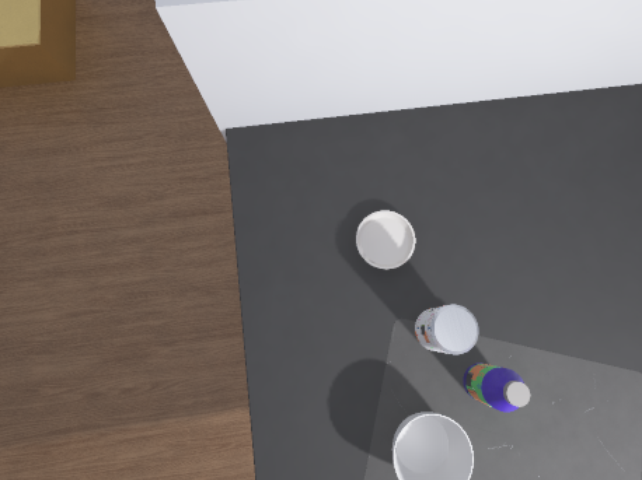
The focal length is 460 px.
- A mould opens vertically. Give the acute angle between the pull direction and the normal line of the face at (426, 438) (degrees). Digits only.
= 0
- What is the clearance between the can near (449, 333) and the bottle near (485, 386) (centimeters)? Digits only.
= 4
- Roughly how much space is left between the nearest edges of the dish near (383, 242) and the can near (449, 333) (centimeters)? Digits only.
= 8
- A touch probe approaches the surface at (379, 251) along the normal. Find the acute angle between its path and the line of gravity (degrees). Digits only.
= 0
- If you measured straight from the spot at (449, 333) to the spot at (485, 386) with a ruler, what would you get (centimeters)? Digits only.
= 9
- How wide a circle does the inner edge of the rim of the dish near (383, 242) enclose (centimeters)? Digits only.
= 9
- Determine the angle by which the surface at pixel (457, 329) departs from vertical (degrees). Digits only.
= 90
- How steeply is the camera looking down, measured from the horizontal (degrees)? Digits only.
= 79
